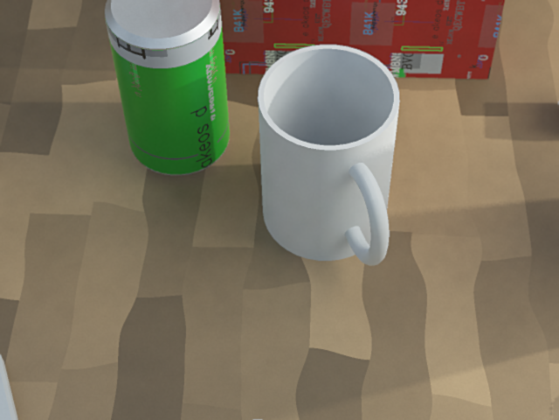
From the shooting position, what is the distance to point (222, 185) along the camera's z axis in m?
0.691

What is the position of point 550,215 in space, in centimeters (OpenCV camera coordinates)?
(17.0, 0.4, 67.3)

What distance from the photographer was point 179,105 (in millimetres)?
638

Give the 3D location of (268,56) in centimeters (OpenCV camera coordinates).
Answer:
(-0.7, -10.4, 73.2)

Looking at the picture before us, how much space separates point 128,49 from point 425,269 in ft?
0.719

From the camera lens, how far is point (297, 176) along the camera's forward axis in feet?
1.952

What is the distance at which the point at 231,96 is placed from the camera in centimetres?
73.6

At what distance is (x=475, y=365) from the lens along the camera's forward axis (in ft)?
2.009

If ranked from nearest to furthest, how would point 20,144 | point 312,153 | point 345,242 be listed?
point 312,153 < point 345,242 < point 20,144

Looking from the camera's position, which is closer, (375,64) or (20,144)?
(375,64)

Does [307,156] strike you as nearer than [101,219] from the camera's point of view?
Yes

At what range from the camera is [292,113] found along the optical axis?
2.132ft

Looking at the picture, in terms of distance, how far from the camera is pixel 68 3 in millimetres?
792

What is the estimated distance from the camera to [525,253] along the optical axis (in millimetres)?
657

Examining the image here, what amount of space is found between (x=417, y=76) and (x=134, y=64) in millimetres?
219

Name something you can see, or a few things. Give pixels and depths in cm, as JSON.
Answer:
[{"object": "can", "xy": [171, 81], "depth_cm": 62.1}]

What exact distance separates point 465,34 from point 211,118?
18.0 cm

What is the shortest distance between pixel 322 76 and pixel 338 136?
0.177ft
